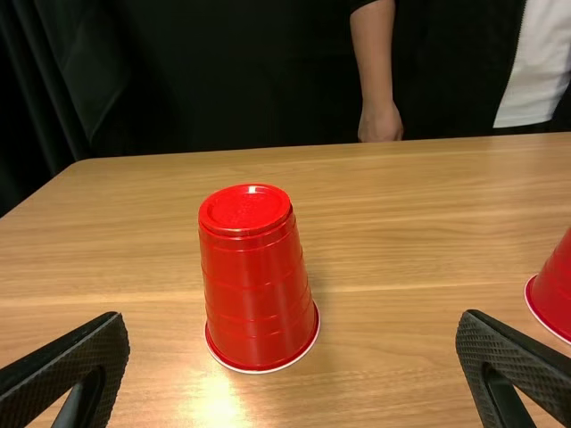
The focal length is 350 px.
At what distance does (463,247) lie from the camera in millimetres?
356

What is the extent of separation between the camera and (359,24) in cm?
59.2

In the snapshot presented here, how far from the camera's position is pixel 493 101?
631 millimetres

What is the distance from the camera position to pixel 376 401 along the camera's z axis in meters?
0.23

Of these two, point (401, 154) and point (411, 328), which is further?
point (401, 154)

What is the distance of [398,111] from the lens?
0.64 m

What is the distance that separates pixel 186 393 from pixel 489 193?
1.355 feet

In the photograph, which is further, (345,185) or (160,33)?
(160,33)

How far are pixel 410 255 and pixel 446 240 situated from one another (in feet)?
0.16

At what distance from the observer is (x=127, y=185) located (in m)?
0.53

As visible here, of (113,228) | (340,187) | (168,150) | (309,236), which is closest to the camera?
(309,236)

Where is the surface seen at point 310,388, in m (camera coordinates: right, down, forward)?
(0.015, 0.121, 0.239)

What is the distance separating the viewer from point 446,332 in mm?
270

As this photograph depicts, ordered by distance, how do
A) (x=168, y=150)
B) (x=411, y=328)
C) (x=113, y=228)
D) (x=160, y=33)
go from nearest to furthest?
(x=411, y=328), (x=113, y=228), (x=160, y=33), (x=168, y=150)

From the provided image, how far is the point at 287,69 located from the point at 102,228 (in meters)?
0.43

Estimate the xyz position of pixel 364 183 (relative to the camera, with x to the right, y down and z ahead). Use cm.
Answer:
(10.5, -4.0, 48.5)

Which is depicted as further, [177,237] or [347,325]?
[177,237]

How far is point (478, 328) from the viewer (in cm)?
7.3

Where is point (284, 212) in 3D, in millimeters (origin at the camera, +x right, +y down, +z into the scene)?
(-3, 0, 224)

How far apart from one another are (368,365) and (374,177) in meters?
0.30

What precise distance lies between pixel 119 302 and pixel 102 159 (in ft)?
1.30

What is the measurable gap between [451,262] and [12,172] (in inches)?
29.38

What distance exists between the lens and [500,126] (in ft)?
2.16
